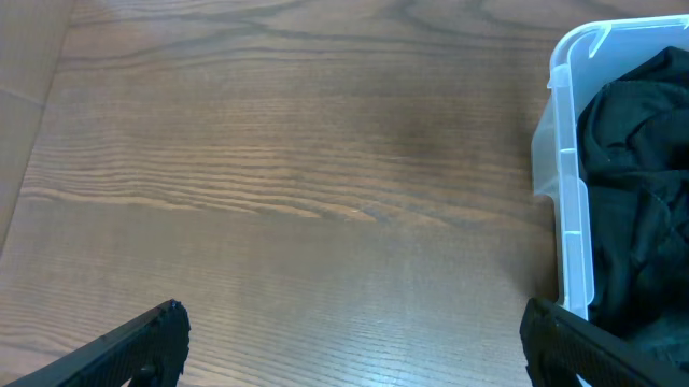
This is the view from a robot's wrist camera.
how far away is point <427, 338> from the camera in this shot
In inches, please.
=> 13.0 in
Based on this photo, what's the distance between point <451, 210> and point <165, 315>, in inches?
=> 12.0 in
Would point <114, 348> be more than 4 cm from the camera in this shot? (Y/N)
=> Y
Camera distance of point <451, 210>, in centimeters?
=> 34.9 cm
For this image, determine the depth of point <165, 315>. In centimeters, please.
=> 8.5 cm
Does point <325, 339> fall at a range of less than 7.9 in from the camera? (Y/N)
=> N
